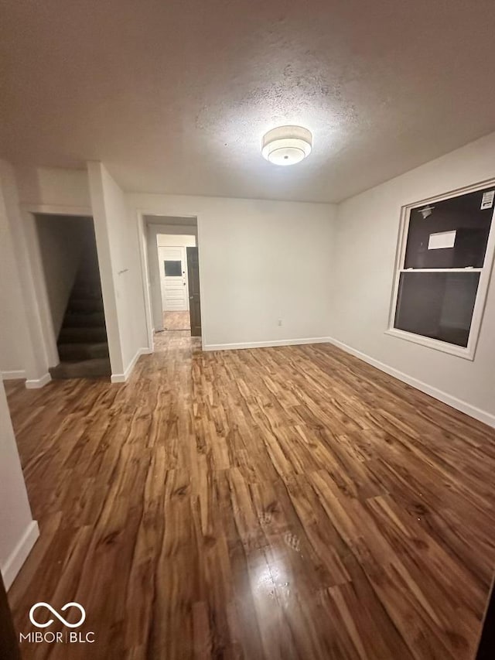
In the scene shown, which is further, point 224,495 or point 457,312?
point 457,312

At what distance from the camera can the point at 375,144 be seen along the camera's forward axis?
2.33 m

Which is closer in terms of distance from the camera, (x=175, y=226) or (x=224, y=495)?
(x=224, y=495)

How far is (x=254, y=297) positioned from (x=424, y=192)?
264 cm

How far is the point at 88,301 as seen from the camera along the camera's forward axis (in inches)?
170

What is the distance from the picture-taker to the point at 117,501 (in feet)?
4.97

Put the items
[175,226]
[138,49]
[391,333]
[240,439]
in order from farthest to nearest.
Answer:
[175,226]
[391,333]
[240,439]
[138,49]

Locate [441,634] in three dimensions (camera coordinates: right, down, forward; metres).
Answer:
(0.73, 1.15, 0.95)

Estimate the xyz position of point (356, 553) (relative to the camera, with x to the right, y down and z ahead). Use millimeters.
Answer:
(529, 1087, 1230)

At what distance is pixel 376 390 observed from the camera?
2.95m

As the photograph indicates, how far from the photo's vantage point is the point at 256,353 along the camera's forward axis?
4.31 metres

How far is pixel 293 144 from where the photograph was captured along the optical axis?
2031mm

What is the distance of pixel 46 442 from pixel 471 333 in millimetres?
3885

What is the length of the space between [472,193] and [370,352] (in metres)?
2.14

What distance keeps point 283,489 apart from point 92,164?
11.6 feet

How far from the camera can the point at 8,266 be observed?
9.27 ft

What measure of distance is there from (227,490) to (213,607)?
1.92 ft

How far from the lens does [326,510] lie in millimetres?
1463

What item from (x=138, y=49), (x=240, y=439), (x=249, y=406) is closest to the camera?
(x=138, y=49)

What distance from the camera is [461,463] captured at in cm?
183

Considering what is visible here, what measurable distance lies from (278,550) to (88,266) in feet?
17.6

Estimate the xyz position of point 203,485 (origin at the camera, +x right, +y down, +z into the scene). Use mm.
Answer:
(-283, 1006, 1637)
